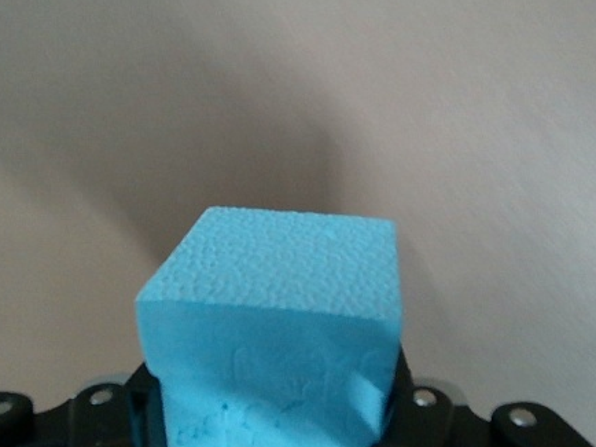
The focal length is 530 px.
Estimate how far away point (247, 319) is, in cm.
11.6
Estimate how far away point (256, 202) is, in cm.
20.5
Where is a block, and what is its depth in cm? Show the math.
Location: (268, 317)
Opposite edges: (143, 348), (398, 348)
Apparent size = 398 - 143 = 255 px
Actual size ≈ 5.8 cm
Distance from the camera = focal length * actual size / apparent size = 530 * 5.8 / 255 = 12.1 cm
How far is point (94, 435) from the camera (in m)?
0.10
